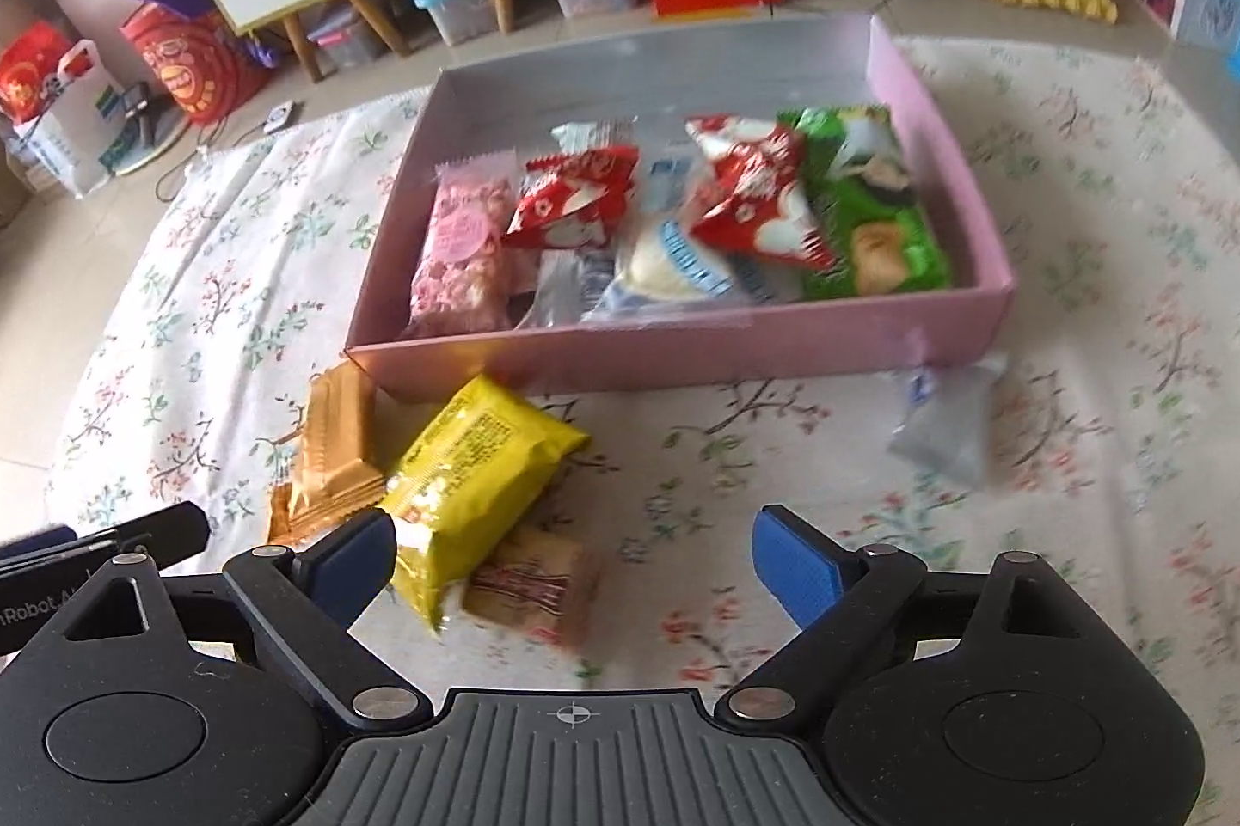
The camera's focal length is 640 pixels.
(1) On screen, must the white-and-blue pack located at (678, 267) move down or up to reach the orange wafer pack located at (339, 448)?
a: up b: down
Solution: b
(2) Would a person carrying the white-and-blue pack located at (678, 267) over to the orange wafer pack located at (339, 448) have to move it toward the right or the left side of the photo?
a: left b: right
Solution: a
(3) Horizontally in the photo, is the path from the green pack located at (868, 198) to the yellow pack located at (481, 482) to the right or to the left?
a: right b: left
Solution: b
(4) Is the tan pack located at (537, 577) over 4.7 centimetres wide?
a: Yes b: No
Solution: b
